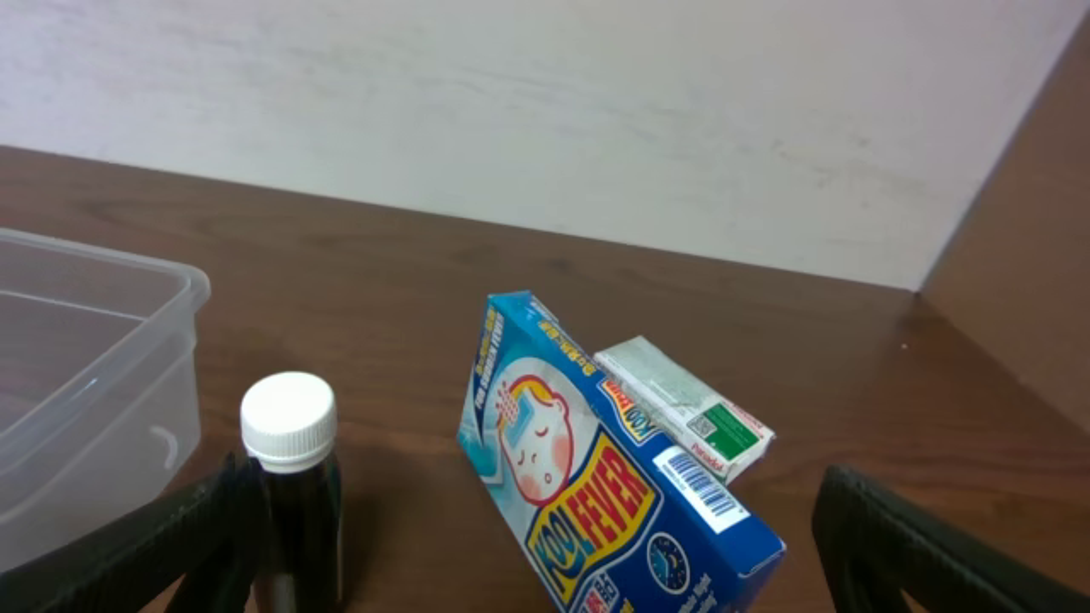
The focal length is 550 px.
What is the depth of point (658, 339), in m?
0.474
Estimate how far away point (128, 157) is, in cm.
56.5
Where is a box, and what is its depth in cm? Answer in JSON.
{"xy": [641, 538], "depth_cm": 20.6}
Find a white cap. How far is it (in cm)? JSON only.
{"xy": [290, 407], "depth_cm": 17.9}
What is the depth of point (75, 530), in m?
0.204
